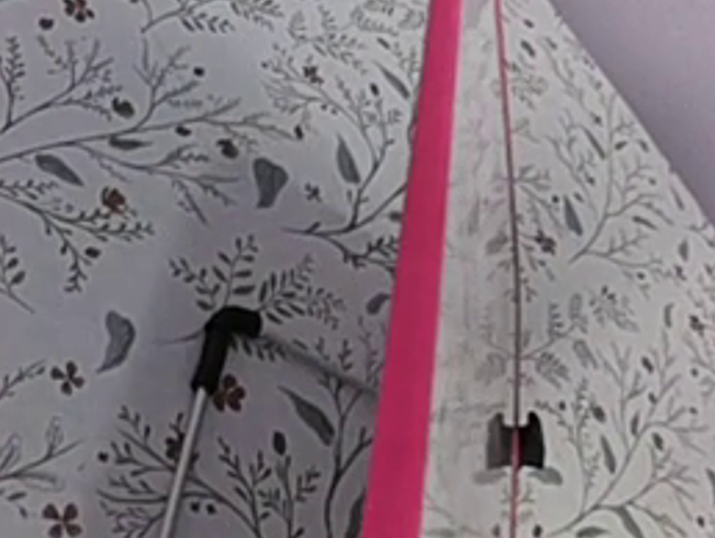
(1) Need to know if pixel (98,389) is further from the camera than pixel (392,517).
[A] No [B] Yes
Solution: [B]
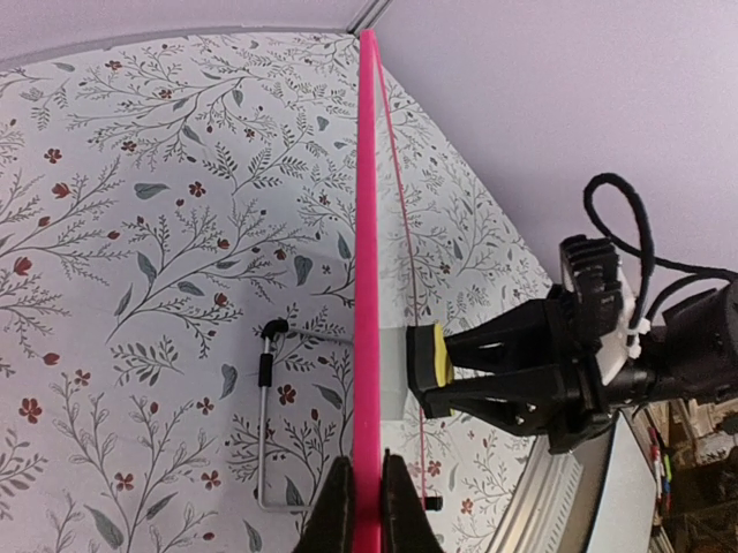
(2) Need to know if pixel (474,479) is further from the camera than pixel (142,378).
[A] No [B] Yes
Solution: [B]
